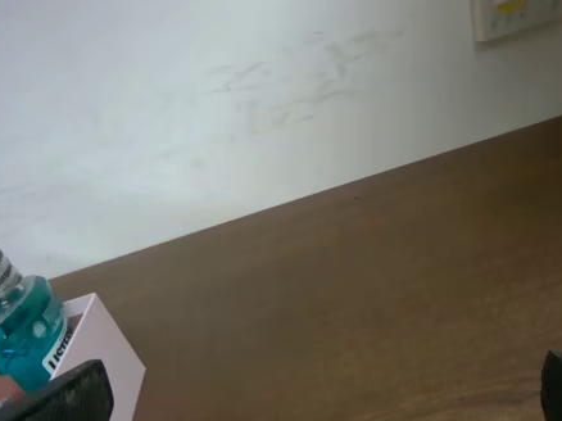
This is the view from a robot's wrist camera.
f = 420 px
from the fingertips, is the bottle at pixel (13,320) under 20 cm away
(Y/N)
N
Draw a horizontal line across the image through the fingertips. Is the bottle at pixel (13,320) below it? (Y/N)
N
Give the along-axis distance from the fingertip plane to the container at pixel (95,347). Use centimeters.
18
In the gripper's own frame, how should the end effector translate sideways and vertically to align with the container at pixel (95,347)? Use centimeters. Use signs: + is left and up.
[+17, -14]
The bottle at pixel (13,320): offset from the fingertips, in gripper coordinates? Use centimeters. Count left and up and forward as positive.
[+19, -9, +14]
